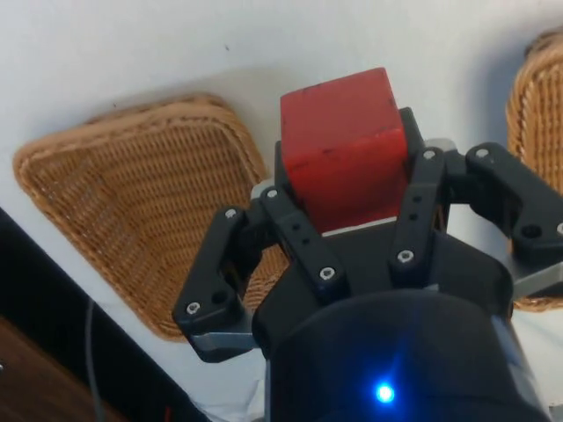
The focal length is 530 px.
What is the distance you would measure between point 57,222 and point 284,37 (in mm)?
251

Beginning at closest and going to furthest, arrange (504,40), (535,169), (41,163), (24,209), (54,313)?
(504,40)
(41,163)
(535,169)
(24,209)
(54,313)

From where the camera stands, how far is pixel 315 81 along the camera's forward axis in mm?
426

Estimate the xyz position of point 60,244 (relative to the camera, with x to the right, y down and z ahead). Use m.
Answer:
(-0.247, 0.027, 0.596)

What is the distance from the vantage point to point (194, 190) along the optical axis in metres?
0.506

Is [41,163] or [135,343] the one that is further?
[135,343]

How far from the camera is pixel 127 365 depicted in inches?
43.22

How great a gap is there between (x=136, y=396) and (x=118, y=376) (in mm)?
80

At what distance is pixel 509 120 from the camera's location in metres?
0.365

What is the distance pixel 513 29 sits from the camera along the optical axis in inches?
15.21

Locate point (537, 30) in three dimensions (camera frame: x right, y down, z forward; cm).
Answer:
(18.2, -13.6, 38.6)

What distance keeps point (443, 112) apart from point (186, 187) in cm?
23.9

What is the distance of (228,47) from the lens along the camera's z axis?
408 mm

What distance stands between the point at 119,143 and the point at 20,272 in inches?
18.64

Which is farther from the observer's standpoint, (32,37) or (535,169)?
(535,169)

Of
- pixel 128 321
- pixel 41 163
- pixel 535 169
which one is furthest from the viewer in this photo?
pixel 128 321

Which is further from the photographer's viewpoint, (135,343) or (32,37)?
(135,343)

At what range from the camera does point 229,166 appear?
1.583ft

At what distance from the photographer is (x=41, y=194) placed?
448 millimetres

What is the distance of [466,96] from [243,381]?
0.561 meters

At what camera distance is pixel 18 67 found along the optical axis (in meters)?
0.431

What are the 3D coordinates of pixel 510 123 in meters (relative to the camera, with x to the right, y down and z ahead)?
(0.154, -0.066, 0.367)

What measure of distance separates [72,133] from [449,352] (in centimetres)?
36.1
